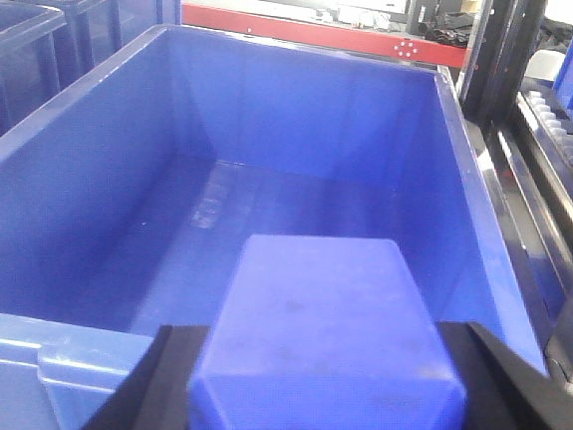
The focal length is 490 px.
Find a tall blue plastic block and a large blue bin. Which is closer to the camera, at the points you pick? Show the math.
Tall blue plastic block: at (324, 376), depth: about 6.9 cm
Large blue bin: at (202, 140), depth: about 66.3 cm
Depths: 6.9 < 66.3
Closer to the camera: tall blue plastic block
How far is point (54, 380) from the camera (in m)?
0.231
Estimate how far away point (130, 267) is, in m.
0.497
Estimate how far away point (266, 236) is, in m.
0.114
